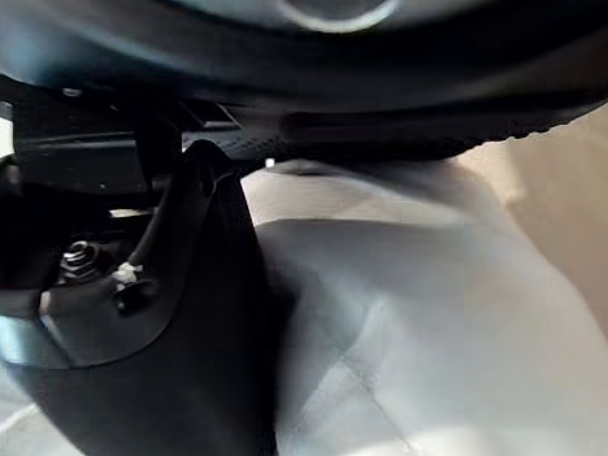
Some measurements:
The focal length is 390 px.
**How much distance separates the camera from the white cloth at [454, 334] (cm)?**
around 7.7 centimeters

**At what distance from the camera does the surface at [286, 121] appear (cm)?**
around 6.8 centimeters

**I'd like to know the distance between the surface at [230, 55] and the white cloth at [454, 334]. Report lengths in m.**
around 0.064 meters

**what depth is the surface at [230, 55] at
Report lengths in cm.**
around 4.9 centimeters

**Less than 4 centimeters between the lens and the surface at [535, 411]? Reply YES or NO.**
NO

